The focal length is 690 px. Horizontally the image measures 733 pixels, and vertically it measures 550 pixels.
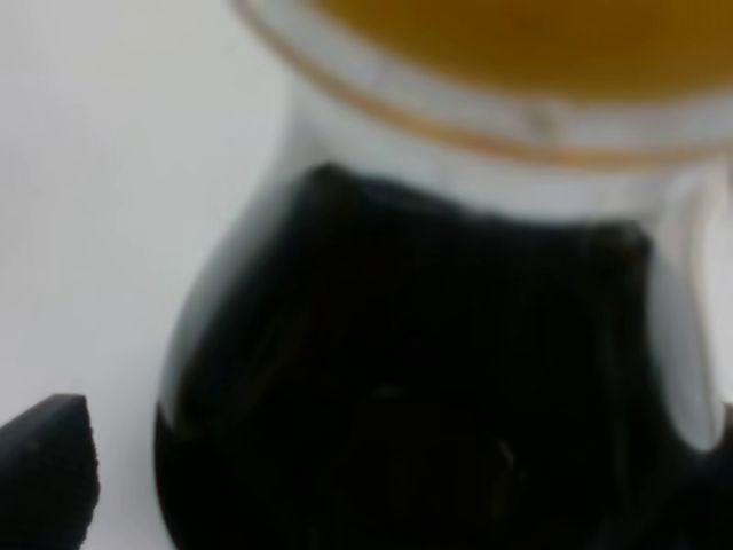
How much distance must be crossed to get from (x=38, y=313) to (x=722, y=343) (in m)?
0.270

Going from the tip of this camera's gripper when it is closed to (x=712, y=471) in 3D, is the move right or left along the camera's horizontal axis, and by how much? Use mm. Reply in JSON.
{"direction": "right", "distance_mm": 50}

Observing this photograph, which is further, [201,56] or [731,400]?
[201,56]

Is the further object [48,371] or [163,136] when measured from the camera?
[163,136]

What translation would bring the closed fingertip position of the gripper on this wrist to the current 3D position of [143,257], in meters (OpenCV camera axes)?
(-0.097, -0.040, 0.170)

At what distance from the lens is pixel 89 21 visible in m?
0.351

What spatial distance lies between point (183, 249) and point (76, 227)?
0.047m

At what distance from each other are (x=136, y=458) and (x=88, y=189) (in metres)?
0.127

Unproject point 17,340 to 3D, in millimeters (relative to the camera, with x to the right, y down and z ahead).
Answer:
(-131, 23, 264)

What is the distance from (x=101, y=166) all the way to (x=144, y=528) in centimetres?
16.2

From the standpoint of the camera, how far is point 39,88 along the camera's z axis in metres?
0.327

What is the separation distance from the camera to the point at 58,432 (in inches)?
4.06

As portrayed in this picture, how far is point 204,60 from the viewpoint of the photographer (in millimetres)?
343

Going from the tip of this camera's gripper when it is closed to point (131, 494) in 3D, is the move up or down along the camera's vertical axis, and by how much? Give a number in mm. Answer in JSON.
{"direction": "down", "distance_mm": 42}

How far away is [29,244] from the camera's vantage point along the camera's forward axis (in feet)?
0.951

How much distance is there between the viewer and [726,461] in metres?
0.105

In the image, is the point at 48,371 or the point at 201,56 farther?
the point at 201,56

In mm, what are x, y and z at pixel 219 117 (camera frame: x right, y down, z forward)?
(-68, -76, 327)

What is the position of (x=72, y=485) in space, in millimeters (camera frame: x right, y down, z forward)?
(-45, 32, 108)

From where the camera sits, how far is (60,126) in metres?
0.318

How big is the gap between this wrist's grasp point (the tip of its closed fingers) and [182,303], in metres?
0.178

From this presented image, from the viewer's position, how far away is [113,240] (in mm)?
293

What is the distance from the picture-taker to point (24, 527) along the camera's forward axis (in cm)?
9.4

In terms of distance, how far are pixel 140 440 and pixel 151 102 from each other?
0.538 ft

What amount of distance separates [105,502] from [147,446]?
2.2 centimetres
